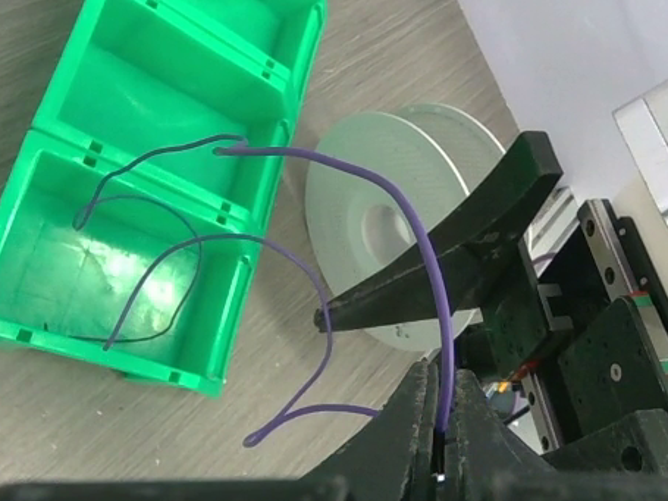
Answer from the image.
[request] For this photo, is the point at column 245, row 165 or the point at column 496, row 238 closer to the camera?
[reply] point at column 496, row 238
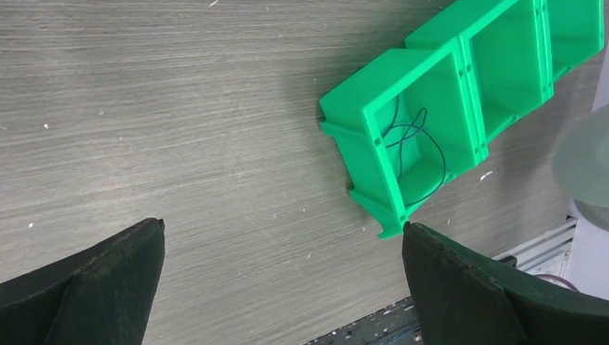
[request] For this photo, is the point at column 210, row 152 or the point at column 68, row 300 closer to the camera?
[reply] point at column 68, row 300
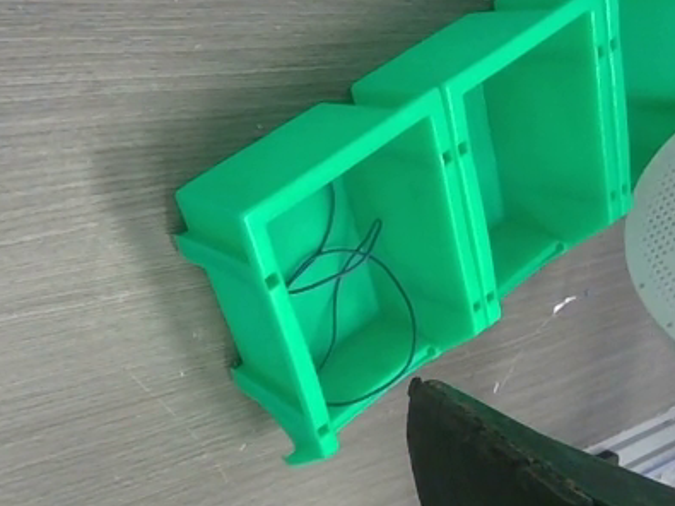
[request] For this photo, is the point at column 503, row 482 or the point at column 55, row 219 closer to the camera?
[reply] point at column 503, row 482
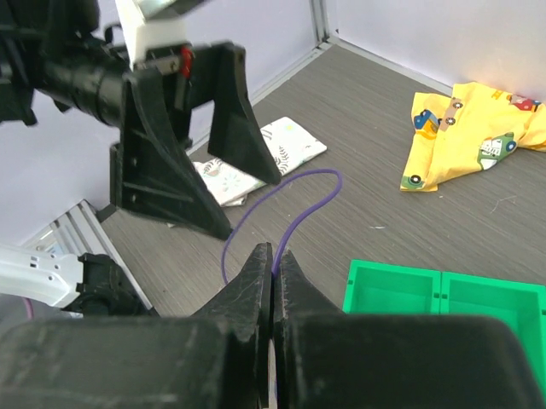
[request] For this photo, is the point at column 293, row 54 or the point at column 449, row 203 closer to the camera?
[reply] point at column 449, row 203
